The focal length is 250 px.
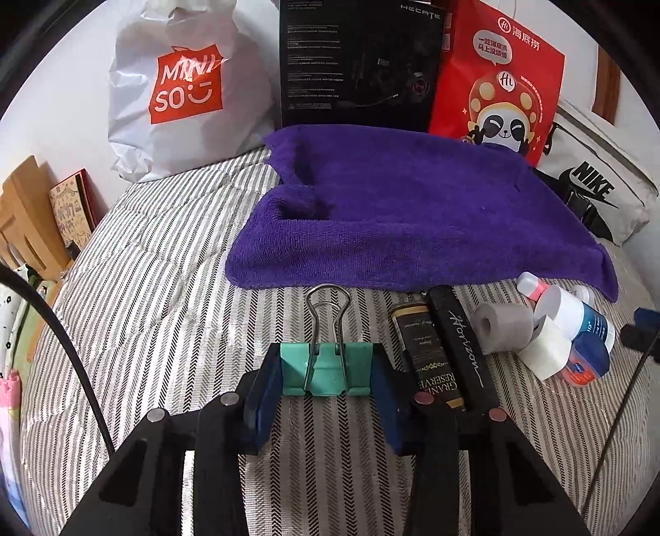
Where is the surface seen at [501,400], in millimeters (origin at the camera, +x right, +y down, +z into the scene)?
(99, 64, 106)

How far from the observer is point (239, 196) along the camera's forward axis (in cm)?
22.2

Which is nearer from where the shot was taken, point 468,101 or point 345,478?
point 345,478

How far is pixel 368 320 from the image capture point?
0.140 m

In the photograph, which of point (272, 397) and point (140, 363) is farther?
point (140, 363)

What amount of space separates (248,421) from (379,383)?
0.173ft

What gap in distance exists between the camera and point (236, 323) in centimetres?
13.8

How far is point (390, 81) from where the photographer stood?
0.241 metres

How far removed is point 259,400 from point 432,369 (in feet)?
0.270

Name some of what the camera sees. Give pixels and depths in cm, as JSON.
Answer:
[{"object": "green metal binder clip", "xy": [327, 368], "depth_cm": 11.1}, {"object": "striped quilted bedcover", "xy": [165, 289], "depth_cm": 15.2}]

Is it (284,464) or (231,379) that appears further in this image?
(231,379)

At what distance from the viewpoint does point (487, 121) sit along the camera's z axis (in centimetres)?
25.2

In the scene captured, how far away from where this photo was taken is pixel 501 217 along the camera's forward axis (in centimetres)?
20.9

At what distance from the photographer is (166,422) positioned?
62mm

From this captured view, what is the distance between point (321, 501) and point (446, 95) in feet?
1.385

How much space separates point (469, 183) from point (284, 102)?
253 mm

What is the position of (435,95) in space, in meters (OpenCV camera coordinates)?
(0.152, -0.263, 0.250)

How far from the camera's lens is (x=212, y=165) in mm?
277
